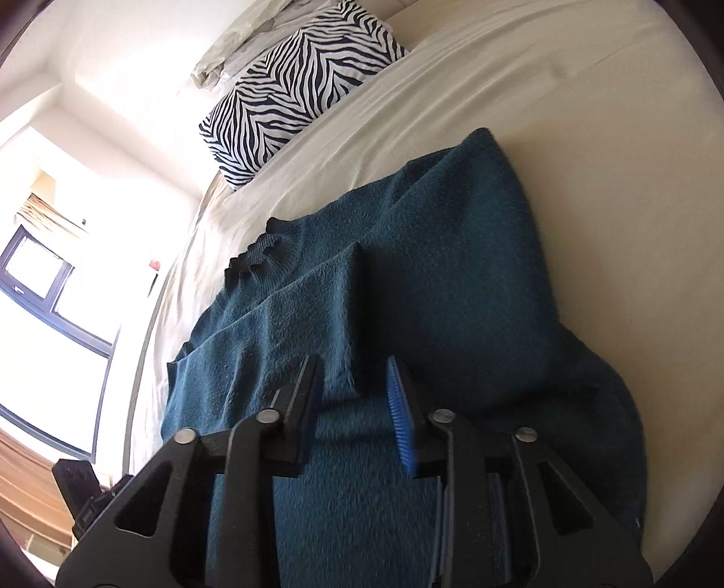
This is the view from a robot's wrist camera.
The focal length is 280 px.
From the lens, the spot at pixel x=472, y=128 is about 0.178 meters away.
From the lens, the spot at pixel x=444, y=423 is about 0.070 meters away.
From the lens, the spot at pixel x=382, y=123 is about 0.281 meters away.
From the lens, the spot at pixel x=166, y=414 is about 0.344 meters away.
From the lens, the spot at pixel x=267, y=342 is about 0.208 meters away.
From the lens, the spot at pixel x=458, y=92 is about 0.209 meters away.
